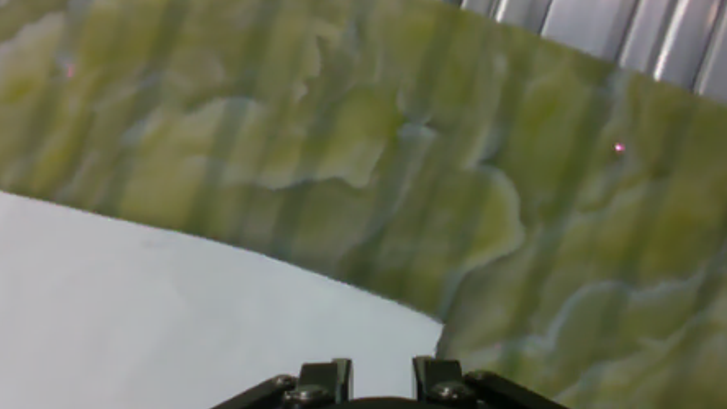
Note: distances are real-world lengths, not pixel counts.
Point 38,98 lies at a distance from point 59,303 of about 3.7 inches.
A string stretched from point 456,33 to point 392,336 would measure 5.7 inches.
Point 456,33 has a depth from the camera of 13.4 inches.
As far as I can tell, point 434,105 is 13.5 inches from the camera.
